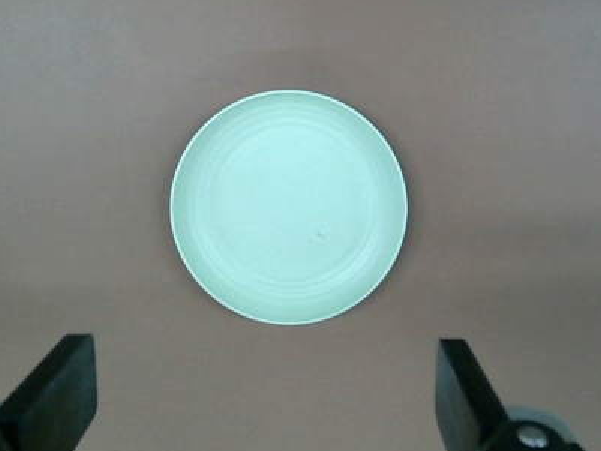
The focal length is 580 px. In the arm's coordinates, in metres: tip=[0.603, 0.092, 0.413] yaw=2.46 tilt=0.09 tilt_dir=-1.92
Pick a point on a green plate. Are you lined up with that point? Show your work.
Green plate: at (288, 206)
Where the gripper would land: (307, 189)
Offset right in the image ≈ -0.019 m
Offset up in the image ≈ -0.017 m
Image right, in the arm's axes = (cos(yaw), sin(yaw)) = (cos(2.46), sin(2.46)) = (-0.777, 0.630)
Image up, in the arm's axes = (-sin(yaw), cos(yaw)) = (-0.630, -0.777)
Move = offset right × image right + offset up × image up = -0.019 × (-0.777, 0.630) + (-0.017) × (-0.630, -0.777) = (0.025, 0.001) m
Goal = tip + move = (0.603, 0.092) + (0.025, 0.001) = (0.628, 0.093) m
Length of the move = √(0.025² + 0.001²) = 0.025 m
Lined up (within 0.02 m)? 0.025 ≥ 0.02, so no
